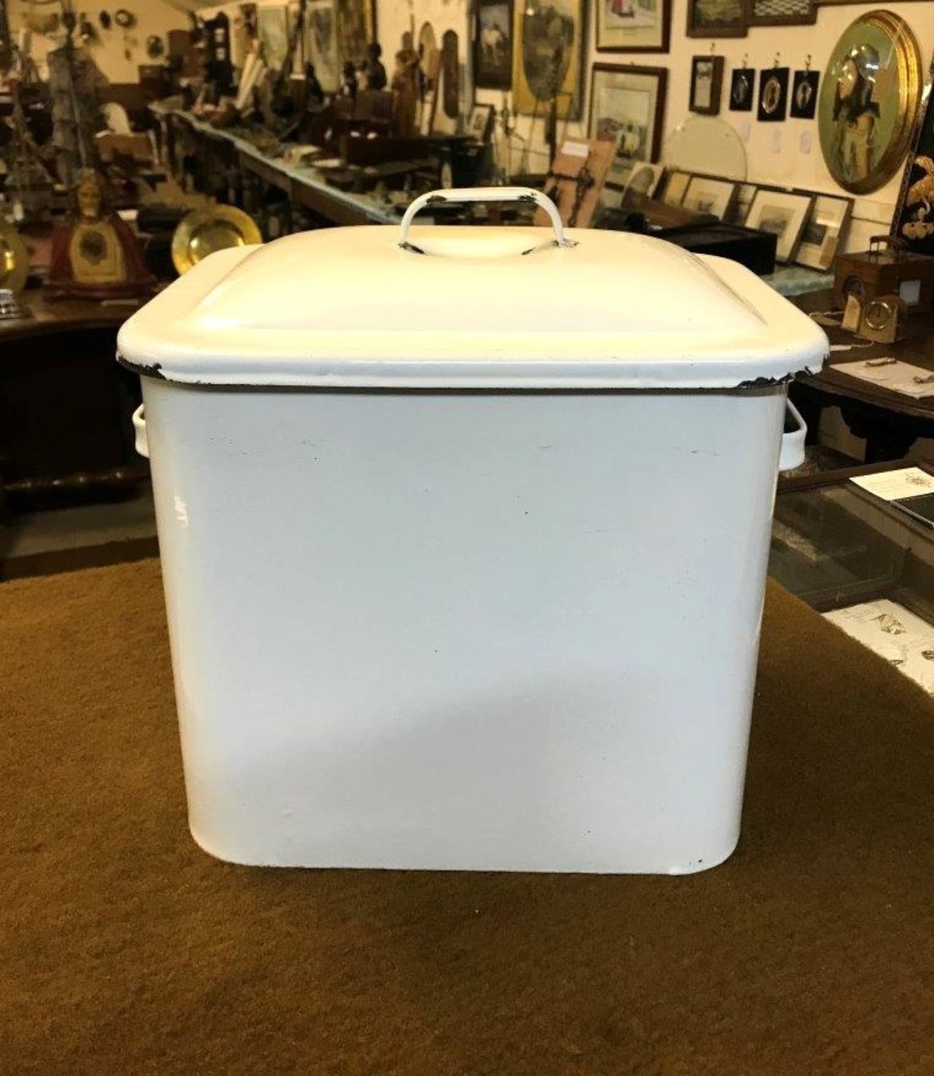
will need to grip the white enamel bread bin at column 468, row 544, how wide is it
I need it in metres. 0.331 metres
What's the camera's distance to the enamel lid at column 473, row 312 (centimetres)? 81.3 centimetres
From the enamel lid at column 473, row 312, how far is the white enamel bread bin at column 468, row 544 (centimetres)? 11.2 centimetres
